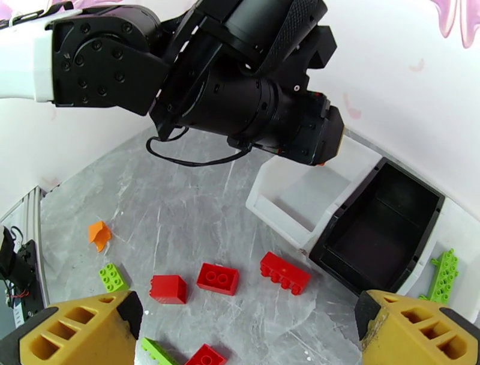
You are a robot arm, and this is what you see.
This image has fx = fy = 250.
<question>If the bright green lego @ (114, 281) gets towed away from the middle of the image, which side goes first, left or right?</question>
<answer>left</answer>
<question>If you counted objects on each side of the photo's vertical midline, which side's count, right or left, would include the black bin @ (371, 245)?</question>
<answer>right</answer>
<question>Suppose someone pokes the bright green lego @ (114, 281) so it slides left in the picture; does it go away from the centre or toward the centre of the frame?</question>
<answer>away from the centre</answer>
